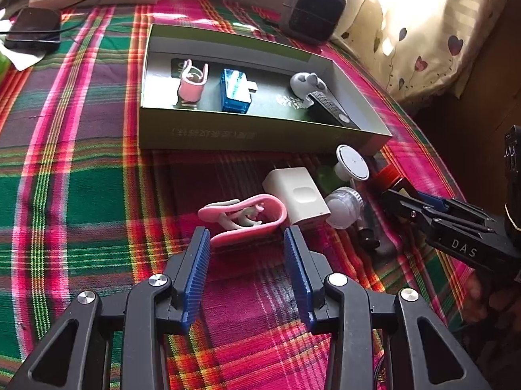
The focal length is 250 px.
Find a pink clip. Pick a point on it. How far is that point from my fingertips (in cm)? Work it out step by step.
Where the fingertips would meet: pixel (245, 233), depth: about 13.1 cm
Pink clip: pixel (263, 205), depth: about 14.2 cm
Forward = object depth - fingertip depth = 14.2 - 13.1 = 1.1 cm
Right of the fingertips: about 1.0 cm
Down from the fingertips: about -1.4 cm
Total distance = sqrt(forward^2 + right^2 + down^2) = sqrt(1.1^2 + 1.0^2 + (-1.4)^2) = 2.0 cm
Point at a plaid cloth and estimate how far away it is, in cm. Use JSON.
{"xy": [47, 202], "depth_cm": 10.9}
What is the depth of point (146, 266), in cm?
11.3
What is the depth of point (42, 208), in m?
0.106
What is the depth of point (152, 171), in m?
0.149
